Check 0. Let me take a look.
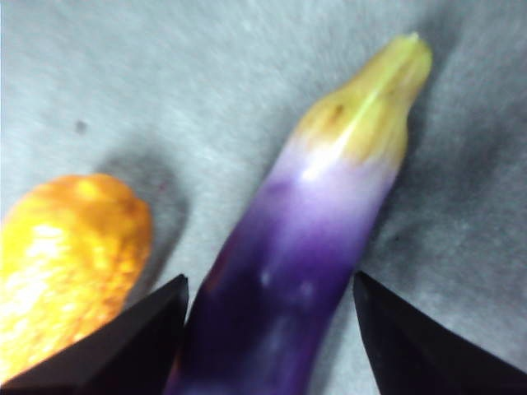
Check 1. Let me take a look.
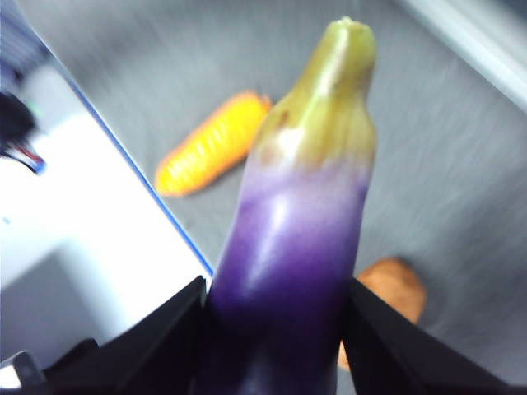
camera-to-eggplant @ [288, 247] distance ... 9.3 centimetres.
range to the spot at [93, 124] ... 42.6 centimetres.
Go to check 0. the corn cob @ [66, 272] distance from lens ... 12.0 centimetres.
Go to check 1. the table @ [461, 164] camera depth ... 33.4 centimetres.
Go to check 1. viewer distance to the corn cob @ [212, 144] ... 34.9 centimetres.
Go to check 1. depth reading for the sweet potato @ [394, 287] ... 29.6 centimetres.
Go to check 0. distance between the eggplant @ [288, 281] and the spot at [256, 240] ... 1.4 centimetres.
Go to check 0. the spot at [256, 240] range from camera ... 9.9 centimetres.
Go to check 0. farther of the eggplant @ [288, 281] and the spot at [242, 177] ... The spot at [242, 177].
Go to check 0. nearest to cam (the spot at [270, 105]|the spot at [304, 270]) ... The spot at [304, 270].
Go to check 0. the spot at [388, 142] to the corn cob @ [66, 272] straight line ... 10.6 centimetres.
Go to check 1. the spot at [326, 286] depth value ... 9.5 centimetres.
